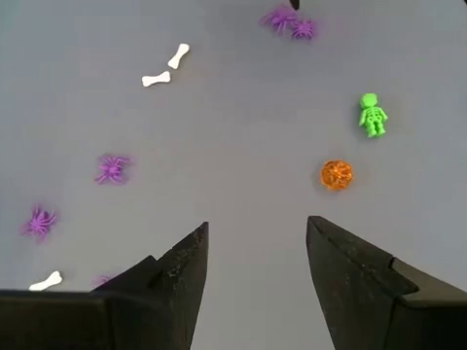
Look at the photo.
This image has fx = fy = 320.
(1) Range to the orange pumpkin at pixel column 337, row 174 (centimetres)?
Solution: ~23.7 centimetres
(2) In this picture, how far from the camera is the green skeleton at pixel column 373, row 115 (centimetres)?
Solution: ~24.4 centimetres
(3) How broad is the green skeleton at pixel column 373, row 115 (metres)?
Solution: ~0.019 metres
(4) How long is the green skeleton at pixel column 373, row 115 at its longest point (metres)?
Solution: ~0.035 metres
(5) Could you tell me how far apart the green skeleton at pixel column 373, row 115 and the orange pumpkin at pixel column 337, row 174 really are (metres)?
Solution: ~0.056 metres
